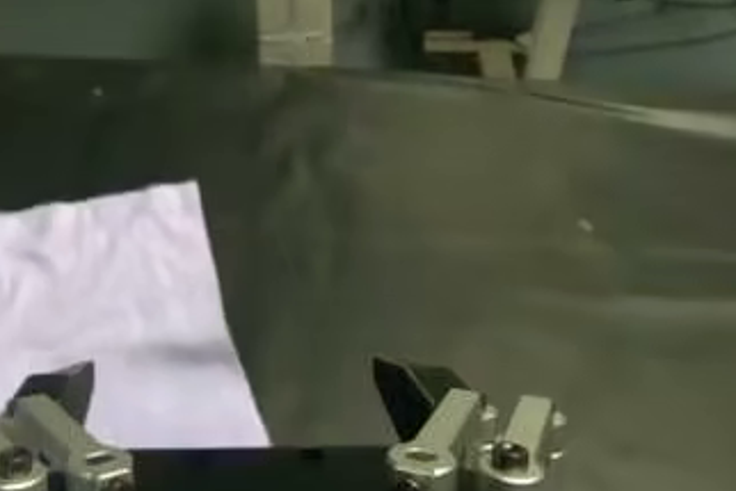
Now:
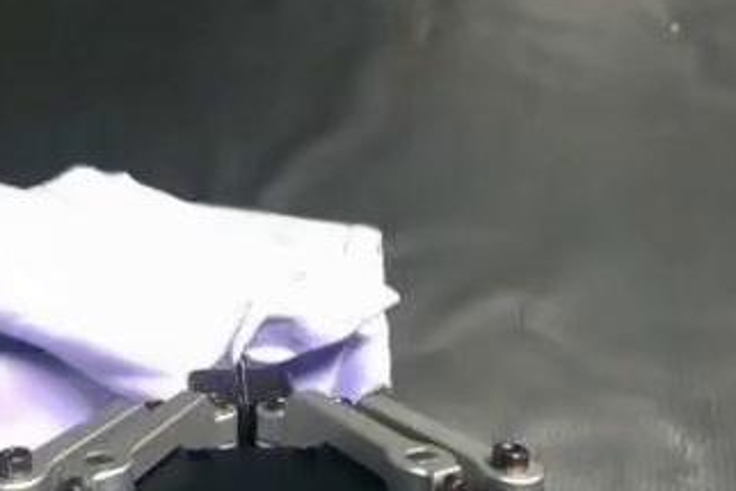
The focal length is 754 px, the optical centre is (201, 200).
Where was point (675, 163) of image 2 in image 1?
[616, 399]
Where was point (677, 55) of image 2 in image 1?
[590, 258]
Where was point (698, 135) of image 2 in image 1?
[632, 359]
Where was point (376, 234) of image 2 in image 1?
out of view
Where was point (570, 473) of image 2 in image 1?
out of view
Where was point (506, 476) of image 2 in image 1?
on the gripper
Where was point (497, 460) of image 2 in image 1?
on the gripper
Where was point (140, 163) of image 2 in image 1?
out of view
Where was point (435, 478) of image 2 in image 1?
on the gripper
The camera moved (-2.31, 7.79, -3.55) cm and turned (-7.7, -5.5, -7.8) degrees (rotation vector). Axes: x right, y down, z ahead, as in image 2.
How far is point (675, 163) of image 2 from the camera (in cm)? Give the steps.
Match in image 1: (616, 399)
Lens distortion: small
Without the rotation = (616, 399) rotated by (7.7, 5.5, 7.8) degrees = (675, 362)
Disparity in y = 362 − 163 = 199 px
Pixels from centre = 362 − 200 = 162 px
Depth = (focal length × move down − pixels from centre × move ahead) ÷ disparity = (754 × 7.79 − 162 × (-3.55)) ÷ 199 = (5873.66 − (-575.1)) ÷ 199 = 6448.76 ÷ 199 = 32.4 cm
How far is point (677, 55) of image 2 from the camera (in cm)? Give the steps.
Match in image 1: (590, 258)
Lens distortion: small
Without the rotation = (590, 258) rotated by (7.7, 5.5, 7.8) degrees = (678, 217)
Disparity in y = 217 − 55 = 162 px
Pixels from centre = 217 − 200 = 17 px
Depth = (focal length × move down − pixels from centre × move ahead) ÷ disparity = (754 × 7.79 − 17 × (-3.55)) ÷ 162 = (5873.66 − (-60.35)) ÷ 162 = 5934.01 ÷ 162 = 36.6 cm
